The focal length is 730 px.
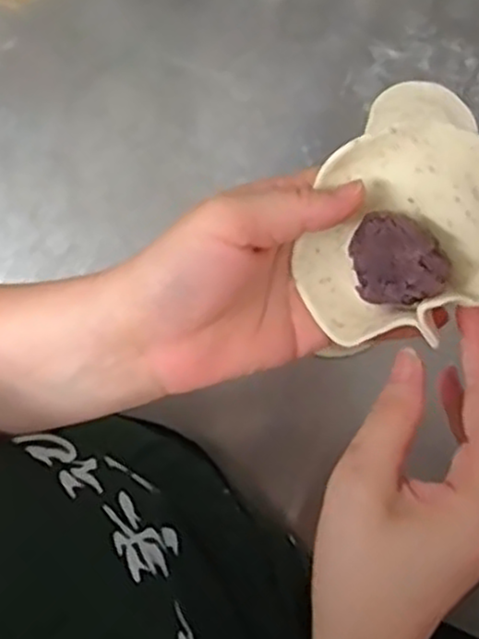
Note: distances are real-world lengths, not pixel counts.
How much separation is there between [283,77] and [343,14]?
0.087 m

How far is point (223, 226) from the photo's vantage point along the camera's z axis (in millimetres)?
278

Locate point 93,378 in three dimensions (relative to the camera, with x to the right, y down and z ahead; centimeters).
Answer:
(-6.0, 2.3, 31.6)

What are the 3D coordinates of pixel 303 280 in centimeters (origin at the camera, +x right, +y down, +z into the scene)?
(2.7, -1.7, 31.3)

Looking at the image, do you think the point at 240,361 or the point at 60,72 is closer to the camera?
the point at 240,361

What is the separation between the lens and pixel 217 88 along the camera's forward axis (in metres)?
0.671

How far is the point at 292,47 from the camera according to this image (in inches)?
26.36

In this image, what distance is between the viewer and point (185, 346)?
0.986ft

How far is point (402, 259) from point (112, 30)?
1.683ft

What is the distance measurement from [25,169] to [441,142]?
0.480 meters

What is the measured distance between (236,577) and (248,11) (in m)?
0.505

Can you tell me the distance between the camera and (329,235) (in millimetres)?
310

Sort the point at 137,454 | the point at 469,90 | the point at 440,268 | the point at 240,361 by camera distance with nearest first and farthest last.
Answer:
1. the point at 440,268
2. the point at 240,361
3. the point at 137,454
4. the point at 469,90

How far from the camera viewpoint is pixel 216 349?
304mm

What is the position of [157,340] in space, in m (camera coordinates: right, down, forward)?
(-0.032, 0.008, 0.297)

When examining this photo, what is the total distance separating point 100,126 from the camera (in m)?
0.676

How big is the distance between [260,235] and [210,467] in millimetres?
304

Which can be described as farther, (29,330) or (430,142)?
(29,330)

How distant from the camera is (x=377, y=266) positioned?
29.1 centimetres

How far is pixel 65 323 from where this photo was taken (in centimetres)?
31.0

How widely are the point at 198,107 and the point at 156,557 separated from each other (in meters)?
0.437

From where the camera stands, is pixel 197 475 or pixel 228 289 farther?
pixel 197 475

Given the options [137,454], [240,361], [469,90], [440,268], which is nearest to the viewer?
[440,268]
